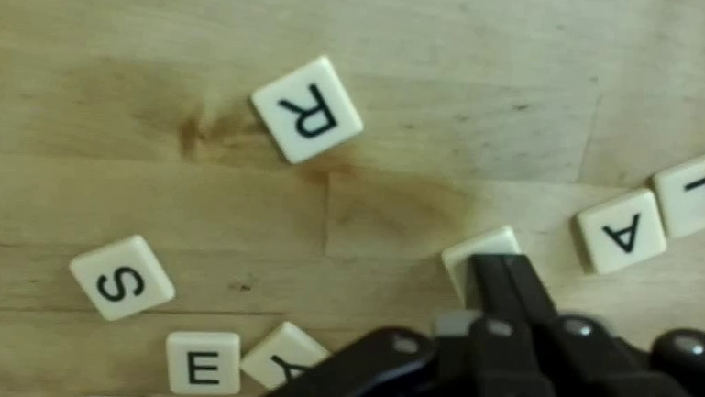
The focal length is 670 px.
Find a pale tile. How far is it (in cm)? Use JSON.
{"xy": [117, 271], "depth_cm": 16.3}
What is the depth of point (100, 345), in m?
0.178
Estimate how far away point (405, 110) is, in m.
0.153
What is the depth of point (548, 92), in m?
0.153
